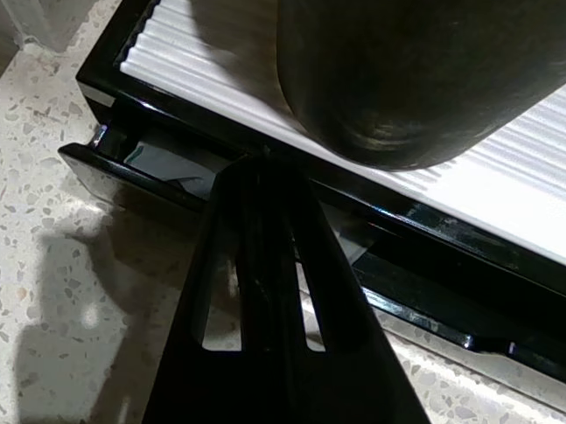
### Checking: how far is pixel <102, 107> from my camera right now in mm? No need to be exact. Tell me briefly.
153mm or so.

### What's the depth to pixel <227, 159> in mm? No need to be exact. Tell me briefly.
Maybe 151mm.

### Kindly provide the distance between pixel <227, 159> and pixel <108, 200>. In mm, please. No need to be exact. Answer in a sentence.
It comes to 58mm.

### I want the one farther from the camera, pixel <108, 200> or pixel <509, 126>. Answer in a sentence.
I think pixel <108, 200>.

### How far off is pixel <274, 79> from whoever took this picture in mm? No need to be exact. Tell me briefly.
Depth: 152mm.

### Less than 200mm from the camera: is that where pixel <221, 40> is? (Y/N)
Y

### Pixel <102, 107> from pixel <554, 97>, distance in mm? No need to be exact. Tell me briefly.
Straight line: 124mm.

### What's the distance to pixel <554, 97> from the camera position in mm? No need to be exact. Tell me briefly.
Somewhere near 164mm.

